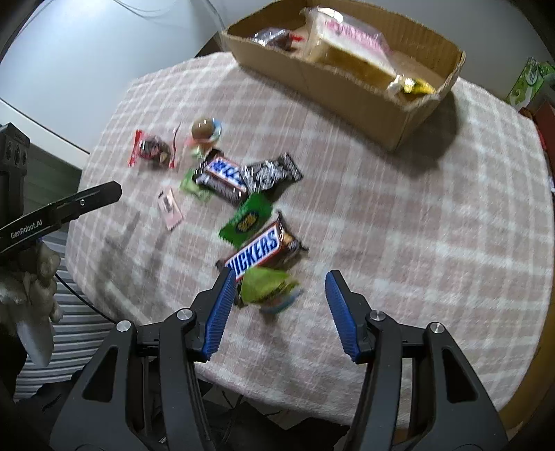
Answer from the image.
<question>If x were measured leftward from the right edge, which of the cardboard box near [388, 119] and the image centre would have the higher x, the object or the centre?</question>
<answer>the centre</answer>
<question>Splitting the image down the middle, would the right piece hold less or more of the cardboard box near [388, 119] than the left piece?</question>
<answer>more</answer>
